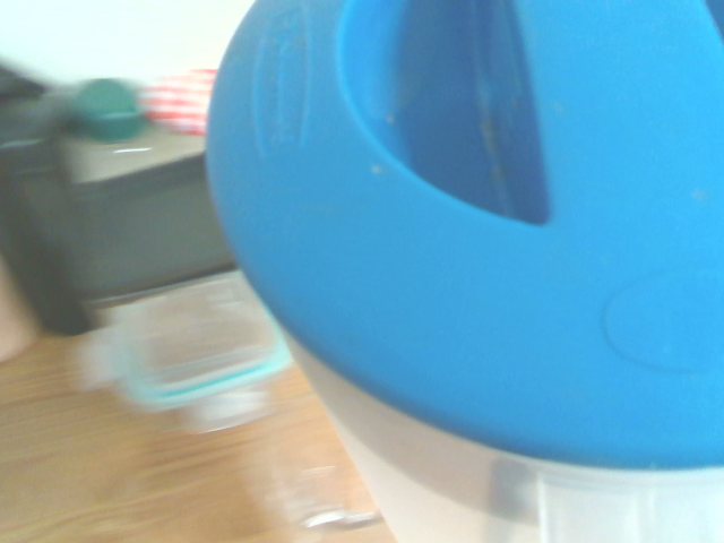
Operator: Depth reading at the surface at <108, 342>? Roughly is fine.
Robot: roughly 56 centimetres
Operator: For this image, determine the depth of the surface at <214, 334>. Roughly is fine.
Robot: roughly 57 centimetres
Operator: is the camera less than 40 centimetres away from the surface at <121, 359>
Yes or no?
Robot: no
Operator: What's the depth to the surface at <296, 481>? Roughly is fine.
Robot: roughly 48 centimetres
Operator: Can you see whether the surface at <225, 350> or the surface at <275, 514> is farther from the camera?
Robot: the surface at <225, 350>
